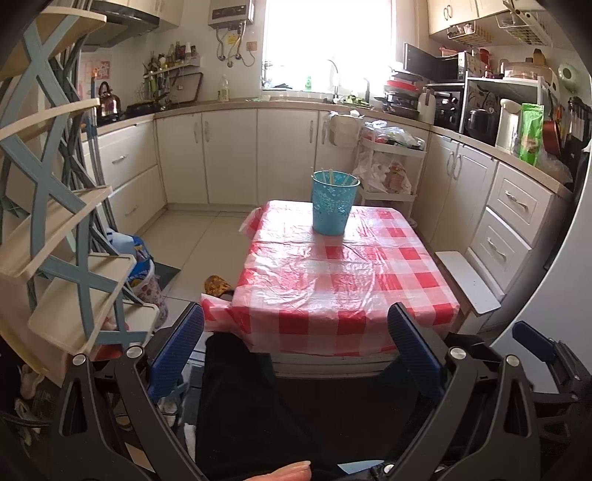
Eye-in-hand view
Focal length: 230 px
**depth of the spot at pixel [198, 62]
(in cm) Reply in plain English.**
The depth is 137 cm.

**Is it more than 200 cm from the camera to the spot at pixel [414, 204]?**
No

**Looking at this photo, is the spot at pixel [288, 104] or the spot at pixel [466, 137] farther from where the picture was taken? Reply in plain English.**
The spot at pixel [288, 104] is the more distant one.

**Please report the distance between the lens and the spot at pixel [342, 158]. (in cm) Reply in plain English.**
About 136 cm.

**What distance is there between the spot at pixel [414, 204] and the spot at pixel [376, 414] in cm? Reply in plain English.**
Approximately 135 cm.

**Could you figure out which of the spot at pixel [179, 228] and the spot at pixel [376, 414] is farther away? Reply in plain English.**
The farther one is the spot at pixel [179, 228].

